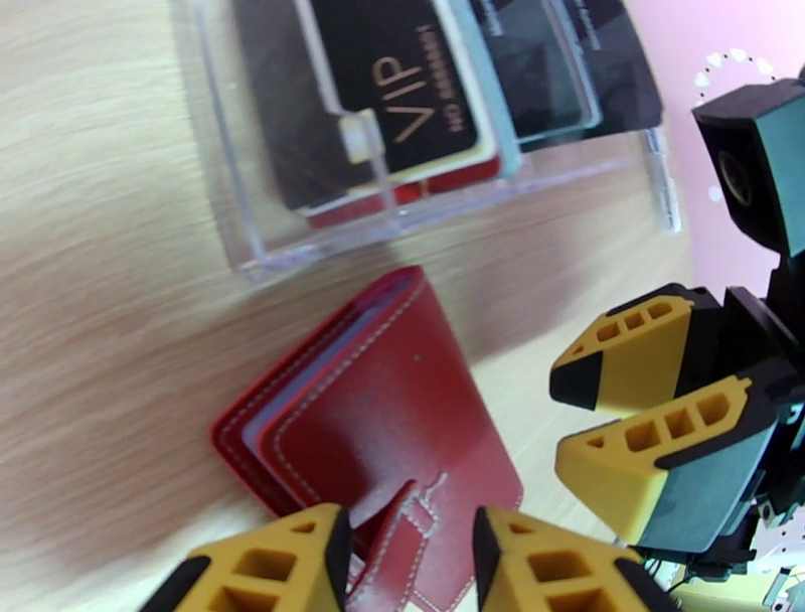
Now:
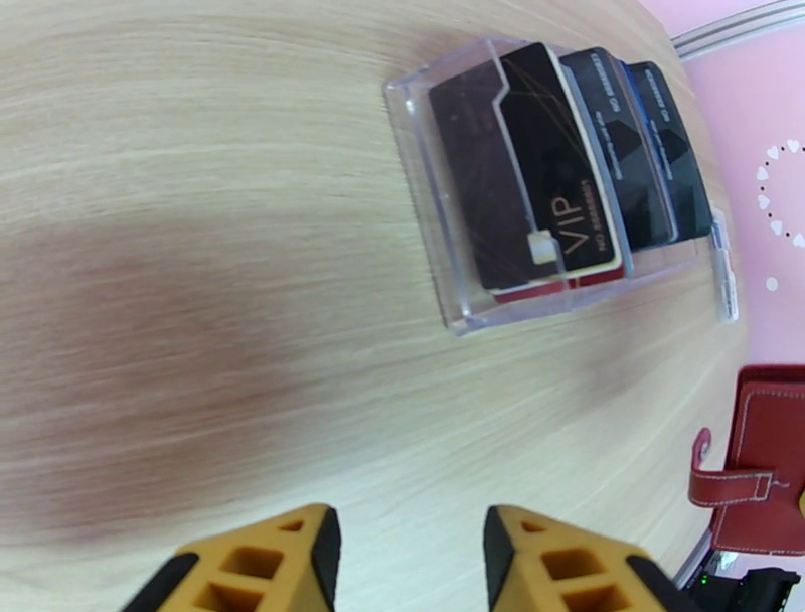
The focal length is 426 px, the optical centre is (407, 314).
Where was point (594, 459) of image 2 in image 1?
[510, 419]
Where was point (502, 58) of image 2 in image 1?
out of view
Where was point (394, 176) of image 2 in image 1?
[170, 86]
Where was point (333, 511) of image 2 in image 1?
on the gripper
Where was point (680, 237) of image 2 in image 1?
[606, 123]
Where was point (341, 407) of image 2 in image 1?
[119, 413]
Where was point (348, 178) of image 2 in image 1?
[105, 104]
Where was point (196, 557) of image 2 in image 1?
on the gripper
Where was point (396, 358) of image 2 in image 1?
[182, 335]
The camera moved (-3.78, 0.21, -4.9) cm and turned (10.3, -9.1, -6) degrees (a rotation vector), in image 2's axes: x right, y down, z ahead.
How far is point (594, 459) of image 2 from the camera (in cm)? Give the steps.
Match in image 1: (510, 419)
Lens distortion: too large to triangulate
Estimated depth ≈ 20.9 cm
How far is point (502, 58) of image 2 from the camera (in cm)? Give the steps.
Match in image 1: out of view, so can't triangulate
Estimated depth ≈ 13.1 cm
